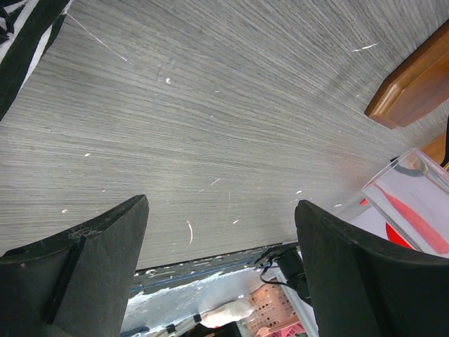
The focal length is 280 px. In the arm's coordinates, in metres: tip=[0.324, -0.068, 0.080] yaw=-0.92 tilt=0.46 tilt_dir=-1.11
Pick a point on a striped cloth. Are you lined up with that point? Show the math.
Striped cloth: at (30, 22)
Going straight down, the gripper lands at: (175, 116)
Gap right in the picture ≈ -0.051 m
Gap up in the picture ≈ 0.078 m
Picture right, in the arm's axes = (cos(yaw), sin(yaw)) = (cos(-0.92), sin(-0.92)) = (0.606, -0.796)
Picture up, in the arm's axes = (-sin(yaw), cos(yaw)) = (0.796, 0.606)
Move = gap right × picture right + gap up × picture up = -0.051 × (0.606, -0.796) + 0.078 × (0.796, 0.606) = (0.031, 0.088) m
Goal = tip + move = (0.324, -0.068) + (0.031, 0.088) = (0.355, 0.020) m
Distance to move = √(0.031² + 0.088²) = 0.093 m
Lined up (within 0.02 m)? 0.093 ≥ 0.02, so no
